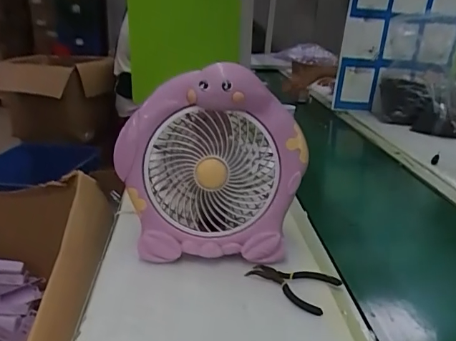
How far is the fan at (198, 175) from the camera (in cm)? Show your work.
Opposite edges: (211, 64), (210, 258)
True span: about 28.9 cm
Apparent span = sqrt((211 - 210)^2 + (258 - 64)^2) = 194 px
Focal length: about 450 px
Distance = focal length * true span / apparent span = 450 * 28.9 / 194 = 67.0 cm
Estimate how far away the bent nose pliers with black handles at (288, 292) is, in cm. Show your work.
Opposite edges: (244, 274), (323, 314)
True span: about 11.8 cm
Apparent span = sqrt((323 - 244)^2 + (314 - 274)^2) = 89 px
Distance = focal length * true span / apparent span = 450 * 11.8 / 89 = 59.7 cm
